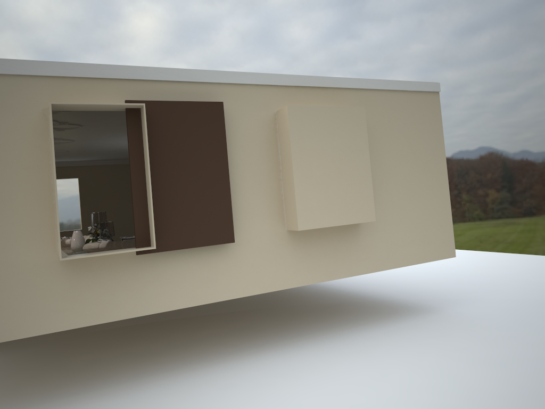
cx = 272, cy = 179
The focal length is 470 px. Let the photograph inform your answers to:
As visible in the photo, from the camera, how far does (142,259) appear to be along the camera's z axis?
4.57 metres

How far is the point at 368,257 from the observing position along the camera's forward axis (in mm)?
5784

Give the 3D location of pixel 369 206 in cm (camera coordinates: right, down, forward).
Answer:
(113, 32, 550)

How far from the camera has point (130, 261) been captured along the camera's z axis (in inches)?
178

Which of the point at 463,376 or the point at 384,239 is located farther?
the point at 384,239

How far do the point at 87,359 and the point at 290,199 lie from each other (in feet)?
10.3

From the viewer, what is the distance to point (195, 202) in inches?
186

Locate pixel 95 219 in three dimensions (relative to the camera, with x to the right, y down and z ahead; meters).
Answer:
(-2.88, 0.66, 7.68)

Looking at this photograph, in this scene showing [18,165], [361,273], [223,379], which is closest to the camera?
[18,165]

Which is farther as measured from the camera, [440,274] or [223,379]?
[440,274]

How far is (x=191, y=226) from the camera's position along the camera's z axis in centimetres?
468

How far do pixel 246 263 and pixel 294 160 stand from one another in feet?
4.01

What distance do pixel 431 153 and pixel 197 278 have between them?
11.8 ft

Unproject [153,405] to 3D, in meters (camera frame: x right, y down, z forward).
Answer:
(-1.06, 2.00, 4.17)

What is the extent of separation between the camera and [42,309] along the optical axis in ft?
13.6

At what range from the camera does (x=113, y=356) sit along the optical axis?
5.69m

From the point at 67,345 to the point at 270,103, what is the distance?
14.0 ft

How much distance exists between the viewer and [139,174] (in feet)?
14.7

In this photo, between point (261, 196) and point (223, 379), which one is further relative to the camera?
point (261, 196)

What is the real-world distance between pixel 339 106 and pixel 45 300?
149 inches

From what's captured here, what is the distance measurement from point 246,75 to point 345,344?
3.24 m

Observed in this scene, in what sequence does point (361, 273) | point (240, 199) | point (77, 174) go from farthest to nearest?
point (77, 174) > point (361, 273) > point (240, 199)

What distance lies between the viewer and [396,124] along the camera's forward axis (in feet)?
20.2
